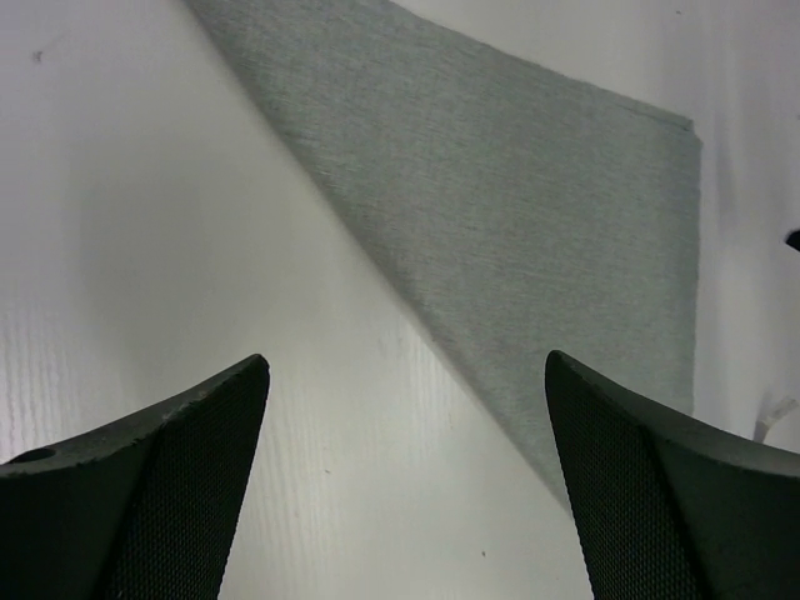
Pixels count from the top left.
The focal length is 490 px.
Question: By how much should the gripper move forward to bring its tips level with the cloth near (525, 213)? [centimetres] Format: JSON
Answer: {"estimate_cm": 18.4}

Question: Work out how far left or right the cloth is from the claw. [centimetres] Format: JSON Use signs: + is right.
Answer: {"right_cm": 8.4}

